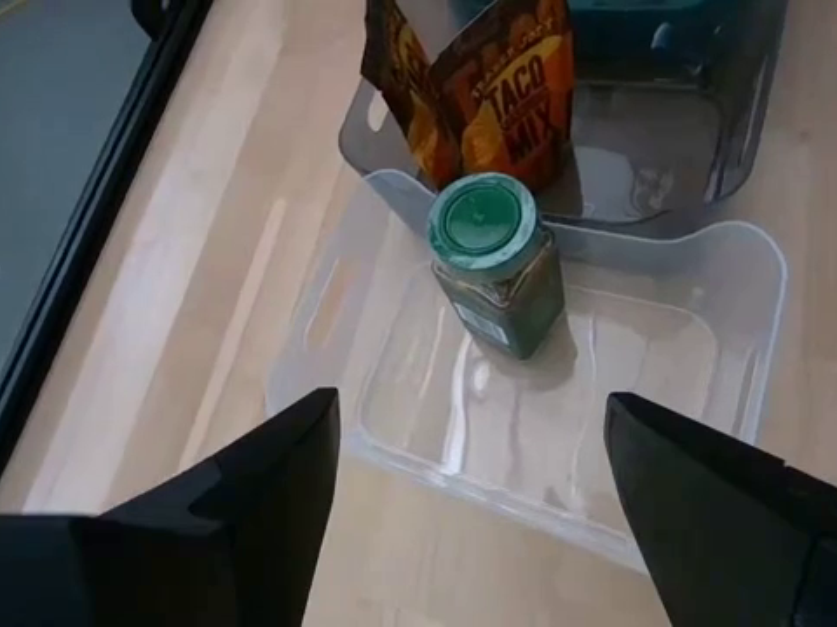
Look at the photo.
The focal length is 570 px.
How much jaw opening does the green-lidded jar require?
5.1 centimetres
